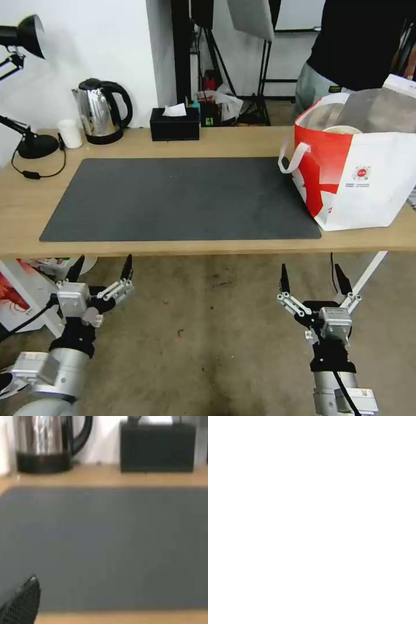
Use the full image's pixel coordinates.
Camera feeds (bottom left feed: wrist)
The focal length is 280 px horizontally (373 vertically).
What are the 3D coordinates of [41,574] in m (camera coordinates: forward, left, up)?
(0.313, 0.069, -0.046)

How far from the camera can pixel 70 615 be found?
0.824 ft

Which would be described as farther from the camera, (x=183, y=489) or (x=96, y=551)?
(x=183, y=489)

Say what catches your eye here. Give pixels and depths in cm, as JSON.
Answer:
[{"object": "mat", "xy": [152, 539], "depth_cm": 38.5}]

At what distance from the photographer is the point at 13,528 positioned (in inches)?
16.89

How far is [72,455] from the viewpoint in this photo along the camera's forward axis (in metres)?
0.788

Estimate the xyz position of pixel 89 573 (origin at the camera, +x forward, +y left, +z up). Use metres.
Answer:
(0.313, 0.015, -0.046)

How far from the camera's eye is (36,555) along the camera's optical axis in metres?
0.354

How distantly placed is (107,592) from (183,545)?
0.135 metres

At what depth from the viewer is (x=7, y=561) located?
0.341 meters

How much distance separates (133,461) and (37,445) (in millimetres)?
239

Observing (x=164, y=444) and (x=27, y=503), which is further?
(x=164, y=444)

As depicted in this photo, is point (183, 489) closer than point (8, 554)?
No

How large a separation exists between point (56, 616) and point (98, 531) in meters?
0.174

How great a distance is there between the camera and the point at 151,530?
0.409 meters

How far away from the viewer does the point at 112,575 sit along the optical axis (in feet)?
1.013

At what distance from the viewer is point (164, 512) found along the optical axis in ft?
1.556

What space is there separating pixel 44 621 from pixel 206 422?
2.877 metres
